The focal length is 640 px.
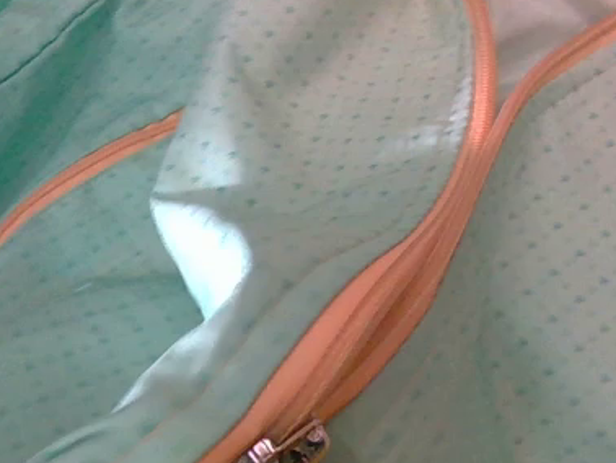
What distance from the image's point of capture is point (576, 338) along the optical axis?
0.15m

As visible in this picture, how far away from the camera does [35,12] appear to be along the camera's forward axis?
0.23 meters

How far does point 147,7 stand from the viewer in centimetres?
25.4

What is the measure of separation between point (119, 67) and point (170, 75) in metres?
0.02

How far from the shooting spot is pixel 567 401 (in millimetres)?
149

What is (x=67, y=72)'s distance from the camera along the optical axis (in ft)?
0.76

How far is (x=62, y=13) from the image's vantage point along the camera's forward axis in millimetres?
233

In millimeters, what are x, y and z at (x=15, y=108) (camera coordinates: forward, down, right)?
(215, -41, -97)

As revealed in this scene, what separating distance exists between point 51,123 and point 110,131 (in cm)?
2.0

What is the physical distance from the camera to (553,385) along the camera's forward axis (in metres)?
0.15

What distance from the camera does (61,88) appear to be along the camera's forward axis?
228 mm

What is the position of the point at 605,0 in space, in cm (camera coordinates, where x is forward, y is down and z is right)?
(21.0, -7.5, 9.7)

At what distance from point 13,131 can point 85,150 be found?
24 millimetres

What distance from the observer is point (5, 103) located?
21.2 cm

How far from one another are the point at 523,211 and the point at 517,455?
6.4cm

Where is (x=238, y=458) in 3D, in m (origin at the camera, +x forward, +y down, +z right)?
(0.088, 0.032, -0.010)
